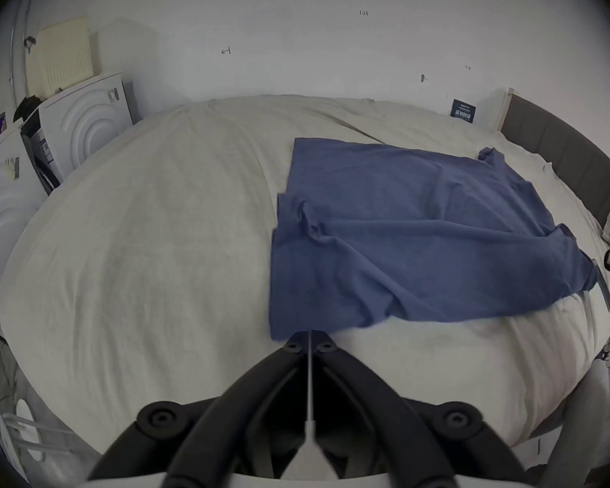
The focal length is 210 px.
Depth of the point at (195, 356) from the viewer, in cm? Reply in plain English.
The camera is separated from the point at (195, 356) by 14.2 cm.
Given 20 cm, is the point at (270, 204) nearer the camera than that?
no
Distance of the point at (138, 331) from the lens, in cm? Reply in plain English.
The estimated depth of the point at (138, 331) from the camera is 14.8 cm.
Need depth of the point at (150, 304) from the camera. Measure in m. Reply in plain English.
Along the camera's viewing axis, the point at (150, 304) is 0.167 m out.
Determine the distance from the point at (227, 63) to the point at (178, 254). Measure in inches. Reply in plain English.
As the crow flies, the point at (227, 63) to the point at (178, 254) is 41.8 in.
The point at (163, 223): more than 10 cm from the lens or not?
yes
